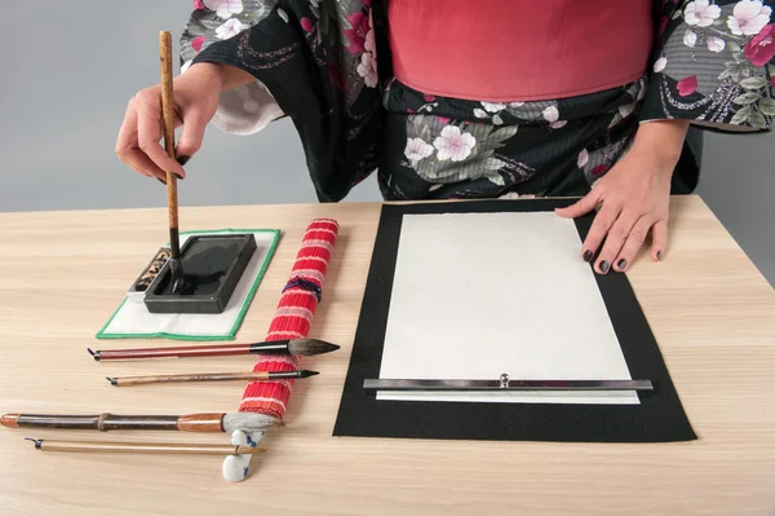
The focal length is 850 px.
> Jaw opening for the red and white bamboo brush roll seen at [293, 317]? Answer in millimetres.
37
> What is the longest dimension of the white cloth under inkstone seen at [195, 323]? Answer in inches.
9
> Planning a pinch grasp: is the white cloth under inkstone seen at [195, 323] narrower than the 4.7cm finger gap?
No.
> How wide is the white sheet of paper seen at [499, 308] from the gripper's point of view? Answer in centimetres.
24
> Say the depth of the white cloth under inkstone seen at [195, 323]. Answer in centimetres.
91
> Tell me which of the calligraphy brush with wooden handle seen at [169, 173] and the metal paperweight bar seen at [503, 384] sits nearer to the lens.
metal paperweight bar
